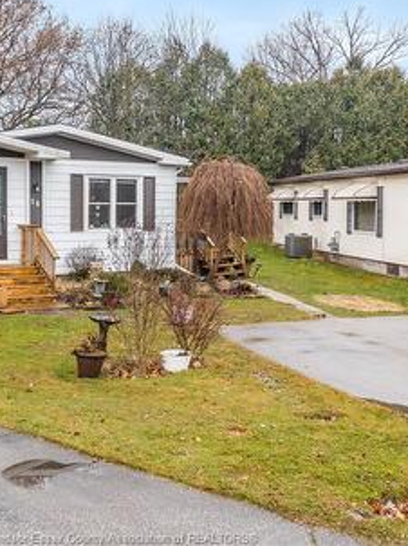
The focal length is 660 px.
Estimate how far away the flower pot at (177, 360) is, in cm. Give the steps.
Endpoints: (160, 359), (191, 359)
Real span ≈ 37.2 cm
Apparent span = 191 - 160 = 31 px
Depth = focal length · real span / apparent span = 660 · 37.2 / 31 = 792.0 cm
